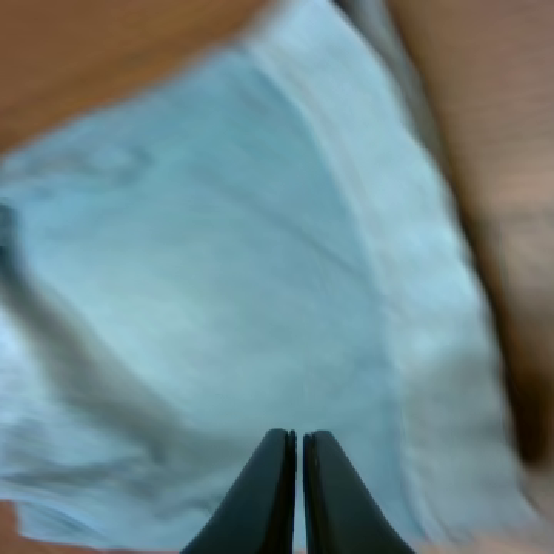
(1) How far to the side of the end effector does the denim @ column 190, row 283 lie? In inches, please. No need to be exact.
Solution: 2 in left
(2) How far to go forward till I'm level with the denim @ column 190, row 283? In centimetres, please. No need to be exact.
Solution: 14 cm
